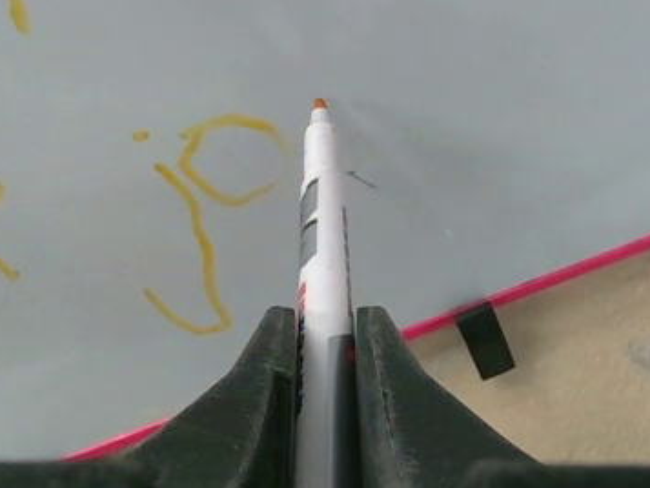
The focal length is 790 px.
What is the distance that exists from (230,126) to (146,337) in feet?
0.263

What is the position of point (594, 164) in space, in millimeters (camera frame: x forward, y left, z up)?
(242, -83, 24)

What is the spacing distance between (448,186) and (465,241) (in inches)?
0.89

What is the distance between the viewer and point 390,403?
0.315ft

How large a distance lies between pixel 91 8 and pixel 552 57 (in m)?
0.122

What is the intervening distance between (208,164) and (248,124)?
0.016m

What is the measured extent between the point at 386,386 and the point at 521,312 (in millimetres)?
201

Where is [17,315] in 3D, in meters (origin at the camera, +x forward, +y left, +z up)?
(0.241, 0.093, -0.022)

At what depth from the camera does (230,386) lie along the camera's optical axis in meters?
0.103

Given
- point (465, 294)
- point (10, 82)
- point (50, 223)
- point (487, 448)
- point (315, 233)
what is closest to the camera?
point (487, 448)

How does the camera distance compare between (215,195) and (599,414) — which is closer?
(215,195)

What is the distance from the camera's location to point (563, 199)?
0.248 meters

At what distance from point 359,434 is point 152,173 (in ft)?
0.429

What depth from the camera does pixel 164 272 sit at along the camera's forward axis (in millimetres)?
240

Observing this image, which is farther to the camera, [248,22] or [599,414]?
[599,414]

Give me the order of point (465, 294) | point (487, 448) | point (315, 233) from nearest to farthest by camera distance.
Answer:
point (487, 448), point (315, 233), point (465, 294)

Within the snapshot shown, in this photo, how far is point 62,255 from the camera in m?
0.231

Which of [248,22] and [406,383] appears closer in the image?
[406,383]

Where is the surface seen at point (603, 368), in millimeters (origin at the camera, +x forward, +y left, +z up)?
(282, -100, -45)

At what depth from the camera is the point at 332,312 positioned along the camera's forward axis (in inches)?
5.17

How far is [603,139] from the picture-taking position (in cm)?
23.7

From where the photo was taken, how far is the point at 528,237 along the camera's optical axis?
255 millimetres

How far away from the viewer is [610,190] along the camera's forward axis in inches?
9.83
